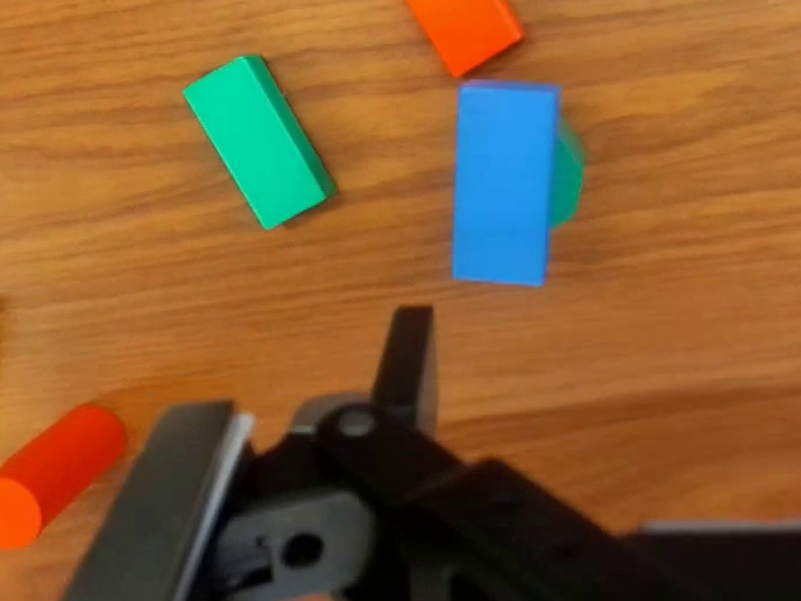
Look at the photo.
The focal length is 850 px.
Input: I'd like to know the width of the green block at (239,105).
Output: Side to side, the width of the green block at (239,105) is about 3.1 cm.
